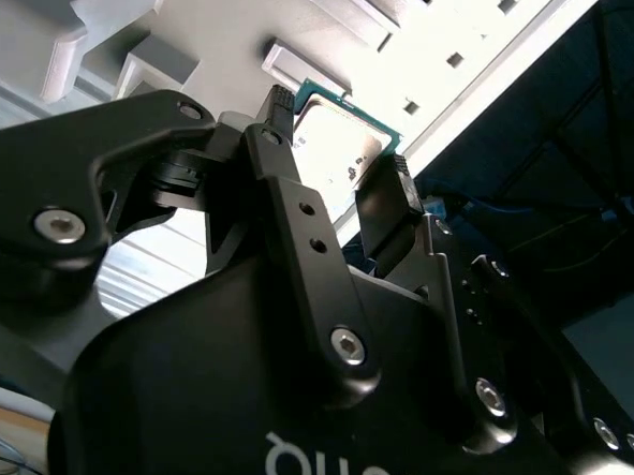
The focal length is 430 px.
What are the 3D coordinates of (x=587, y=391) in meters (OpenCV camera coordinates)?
(0.061, 0.035, 0.097)

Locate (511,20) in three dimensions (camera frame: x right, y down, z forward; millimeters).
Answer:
(117, -131, 258)

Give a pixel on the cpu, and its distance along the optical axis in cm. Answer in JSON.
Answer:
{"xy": [343, 130], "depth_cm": 14.4}

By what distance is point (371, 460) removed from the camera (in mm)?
64

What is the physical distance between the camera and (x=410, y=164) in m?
0.320

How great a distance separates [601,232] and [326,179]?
151.1 centimetres

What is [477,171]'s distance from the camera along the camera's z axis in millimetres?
1259

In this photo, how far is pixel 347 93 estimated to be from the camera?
0.271m

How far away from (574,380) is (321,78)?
8.71 inches

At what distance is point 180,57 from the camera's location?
0.260 metres

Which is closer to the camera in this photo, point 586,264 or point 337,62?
point 337,62

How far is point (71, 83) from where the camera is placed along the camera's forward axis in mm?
148

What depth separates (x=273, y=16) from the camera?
0.250m

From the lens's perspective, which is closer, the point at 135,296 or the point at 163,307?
the point at 163,307

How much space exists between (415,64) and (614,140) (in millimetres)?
973

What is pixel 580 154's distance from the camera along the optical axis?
48.36 inches

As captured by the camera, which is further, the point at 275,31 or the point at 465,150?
the point at 465,150

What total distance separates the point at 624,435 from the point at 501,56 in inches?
9.65
